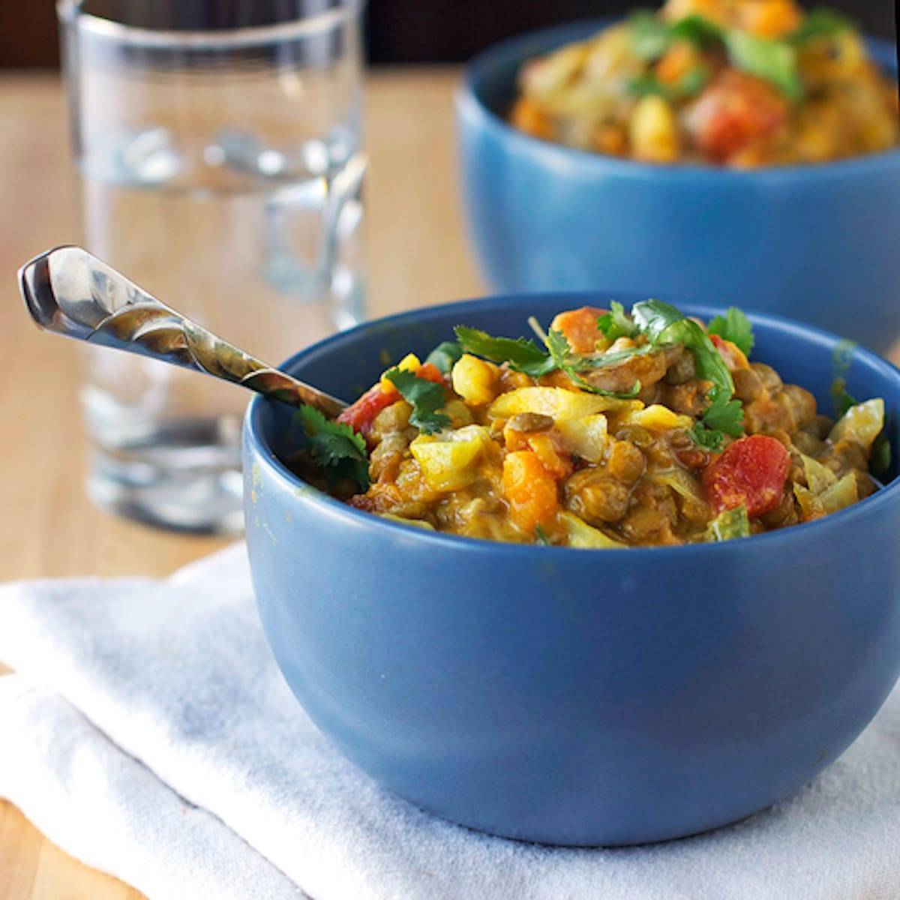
Given the diced tomato at (x=735, y=114) and the green herb garnish at (x=544, y=360), the farther one from the lens is the diced tomato.
distance from the metal spoon at (x=143, y=325) to the diced tomato at (x=735, y=114) is roughly 0.234 metres
Edge to edge, the diced tomato at (x=735, y=114) spans 0.020 metres.
